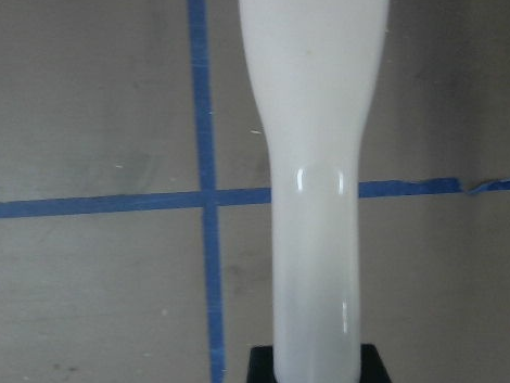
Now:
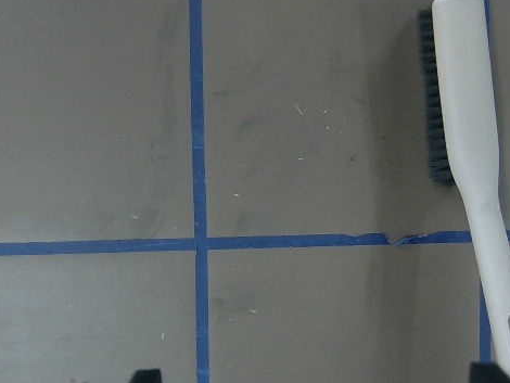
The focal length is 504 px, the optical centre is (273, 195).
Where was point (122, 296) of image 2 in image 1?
[108, 267]
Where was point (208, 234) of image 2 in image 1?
[219, 186]
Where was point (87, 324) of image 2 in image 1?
[67, 302]
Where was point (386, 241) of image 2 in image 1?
[458, 188]
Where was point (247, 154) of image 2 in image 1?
hidden
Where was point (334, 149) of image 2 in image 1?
[392, 64]
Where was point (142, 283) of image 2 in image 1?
[134, 250]
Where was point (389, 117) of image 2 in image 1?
[472, 15]
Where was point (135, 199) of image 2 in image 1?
[114, 140]
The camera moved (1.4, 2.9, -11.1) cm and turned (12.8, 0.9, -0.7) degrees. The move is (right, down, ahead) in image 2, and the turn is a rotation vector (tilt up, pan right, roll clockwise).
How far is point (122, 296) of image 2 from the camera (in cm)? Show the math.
Match in image 1: (108, 267)
Lens distortion: small
Without the rotation = (108, 267) rotated by (-12.8, -0.9, 0.7) degrees = (87, 386)
Parallax in y = 386 − 296 = 90 px
Pixels from centre = 386 − 195 = 191 px
Depth = (focal length × move down − pixels from centre × move ahead) / parallax = (504 × 2.9 − 191 × (-11.1)) / 90 = (1461.6 − (-2120.1)) / 90 = 3581.7 / 90 = 39.8 cm
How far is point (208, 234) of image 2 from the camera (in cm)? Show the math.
Match in image 1: (219, 186)
Lens distortion: small
Without the rotation = (219, 186) rotated by (-12.8, -0.9, 0.7) degrees = (209, 299)
Parallax in y = 299 − 234 = 65 px
Pixels from centre = 299 − 195 = 104 px
Depth = (focal length × move down − pixels from centre × move ahead) / parallax = (504 × 2.9 − 104 × (-11.1)) / 65 = (1461.6 − (-1154.4)) / 65 = 2616 / 65 = 40.2 cm
